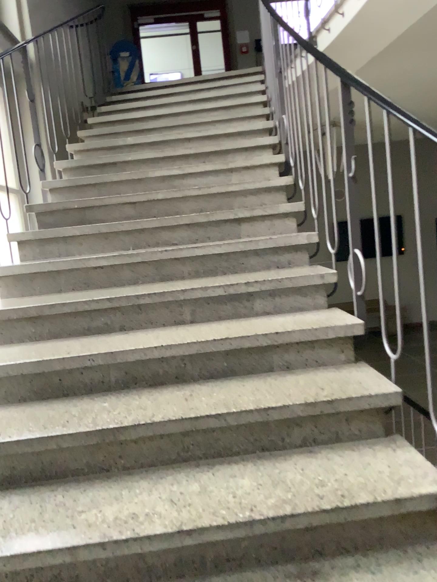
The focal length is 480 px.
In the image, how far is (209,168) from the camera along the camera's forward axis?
3217mm

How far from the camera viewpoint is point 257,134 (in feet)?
11.8

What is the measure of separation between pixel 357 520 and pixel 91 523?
0.68m

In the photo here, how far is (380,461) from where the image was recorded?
4.57 feet

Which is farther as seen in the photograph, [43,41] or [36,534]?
[43,41]

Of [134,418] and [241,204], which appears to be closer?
[134,418]

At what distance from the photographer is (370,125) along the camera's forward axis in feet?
5.19

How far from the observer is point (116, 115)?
4434 mm

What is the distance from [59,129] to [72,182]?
679mm

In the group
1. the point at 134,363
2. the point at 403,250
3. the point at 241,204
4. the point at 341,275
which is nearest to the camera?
the point at 403,250

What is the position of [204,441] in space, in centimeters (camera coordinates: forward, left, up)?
(149, 4, -48)

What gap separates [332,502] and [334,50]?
148 inches

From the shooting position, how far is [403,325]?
1537 millimetres

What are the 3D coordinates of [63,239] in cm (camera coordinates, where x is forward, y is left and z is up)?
(265, 85, 25)

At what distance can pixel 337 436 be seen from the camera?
1.53 metres

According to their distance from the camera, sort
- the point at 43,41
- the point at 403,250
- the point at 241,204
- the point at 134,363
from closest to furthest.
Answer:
the point at 403,250
the point at 134,363
the point at 241,204
the point at 43,41

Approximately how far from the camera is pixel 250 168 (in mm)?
3111

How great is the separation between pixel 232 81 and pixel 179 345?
3780 millimetres

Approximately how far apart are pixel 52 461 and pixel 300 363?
900 mm

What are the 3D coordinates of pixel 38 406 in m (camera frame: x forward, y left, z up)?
(1.68, 0.63, -0.43)

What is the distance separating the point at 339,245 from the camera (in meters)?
2.05

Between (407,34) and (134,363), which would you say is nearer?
(134,363)

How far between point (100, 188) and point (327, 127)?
5.19 ft
